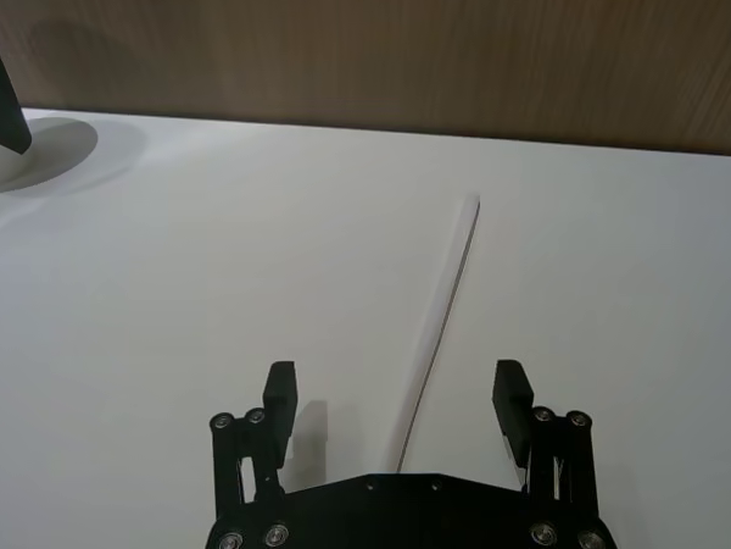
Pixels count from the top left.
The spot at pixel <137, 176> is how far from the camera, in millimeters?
307 mm

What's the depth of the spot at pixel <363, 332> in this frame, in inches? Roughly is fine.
9 in

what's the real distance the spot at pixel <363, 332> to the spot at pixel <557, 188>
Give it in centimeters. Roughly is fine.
17 cm

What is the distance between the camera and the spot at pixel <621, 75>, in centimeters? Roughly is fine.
30 cm

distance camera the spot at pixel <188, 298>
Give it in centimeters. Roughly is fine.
23 cm

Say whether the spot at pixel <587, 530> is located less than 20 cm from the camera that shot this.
yes

